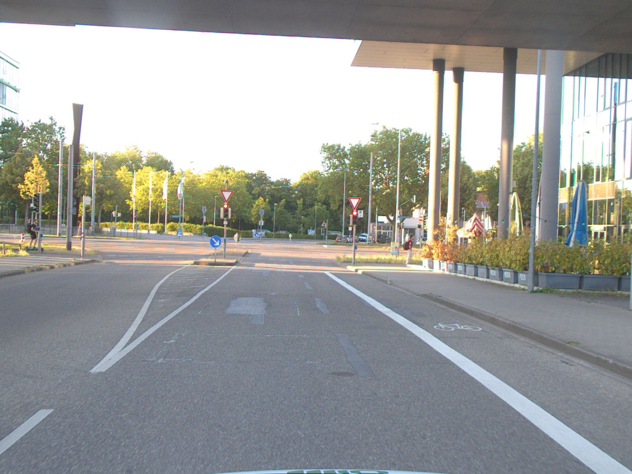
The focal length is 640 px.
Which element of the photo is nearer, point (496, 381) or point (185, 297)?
point (496, 381)

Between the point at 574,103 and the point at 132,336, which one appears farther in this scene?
the point at 574,103

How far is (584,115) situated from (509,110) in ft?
20.2

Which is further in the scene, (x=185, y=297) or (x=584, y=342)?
(x=185, y=297)

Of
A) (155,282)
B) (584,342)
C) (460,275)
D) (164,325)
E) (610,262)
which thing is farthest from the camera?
(460,275)

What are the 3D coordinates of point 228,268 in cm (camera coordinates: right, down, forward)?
(-394, 135, 2867)

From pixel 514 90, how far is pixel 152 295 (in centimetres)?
2161

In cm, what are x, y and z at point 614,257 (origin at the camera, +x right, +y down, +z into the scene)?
(847, 56, 1830)

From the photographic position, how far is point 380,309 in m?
13.6

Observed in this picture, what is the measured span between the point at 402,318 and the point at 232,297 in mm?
5364

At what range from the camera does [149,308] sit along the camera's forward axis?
13059 millimetres

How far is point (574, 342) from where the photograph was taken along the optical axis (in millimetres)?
8758

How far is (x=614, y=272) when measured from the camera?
18.3 metres

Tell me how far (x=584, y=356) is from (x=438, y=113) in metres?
27.1

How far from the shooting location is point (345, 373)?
283 inches

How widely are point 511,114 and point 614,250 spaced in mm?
13856

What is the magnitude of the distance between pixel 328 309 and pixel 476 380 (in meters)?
6.92

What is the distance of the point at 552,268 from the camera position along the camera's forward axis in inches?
715

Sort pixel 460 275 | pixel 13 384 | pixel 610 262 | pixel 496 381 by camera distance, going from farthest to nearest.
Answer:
1. pixel 460 275
2. pixel 610 262
3. pixel 496 381
4. pixel 13 384

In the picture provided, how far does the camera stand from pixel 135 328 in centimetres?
1011

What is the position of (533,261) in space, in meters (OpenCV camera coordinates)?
(6.13, 0.65, 18.07)

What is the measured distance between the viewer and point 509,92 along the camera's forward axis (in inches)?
1209

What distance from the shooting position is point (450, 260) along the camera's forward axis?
2874 centimetres
